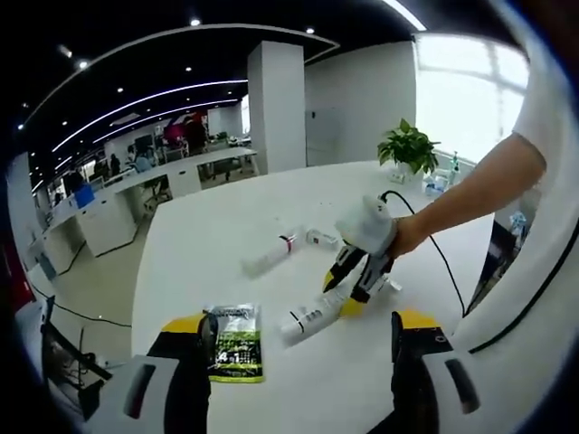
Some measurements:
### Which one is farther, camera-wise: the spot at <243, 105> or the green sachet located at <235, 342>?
spot at <243, 105>

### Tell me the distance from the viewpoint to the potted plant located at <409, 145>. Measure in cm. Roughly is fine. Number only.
82

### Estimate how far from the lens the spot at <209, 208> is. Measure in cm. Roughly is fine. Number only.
76

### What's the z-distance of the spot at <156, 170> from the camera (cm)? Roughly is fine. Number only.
216

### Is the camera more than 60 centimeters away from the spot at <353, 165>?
Yep.

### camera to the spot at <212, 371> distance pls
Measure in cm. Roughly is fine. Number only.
22

